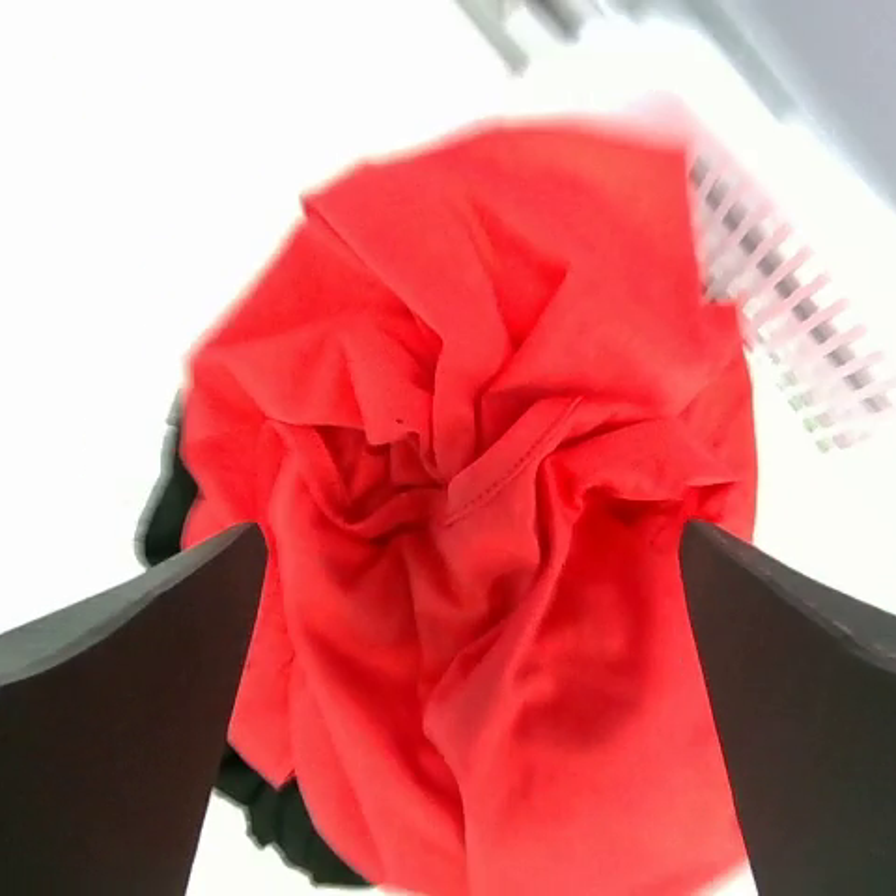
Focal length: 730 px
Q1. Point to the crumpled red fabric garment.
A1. (493, 560)

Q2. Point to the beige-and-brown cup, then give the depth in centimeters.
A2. I'd need a view that shows the beige-and-brown cup, and this one doesn't.

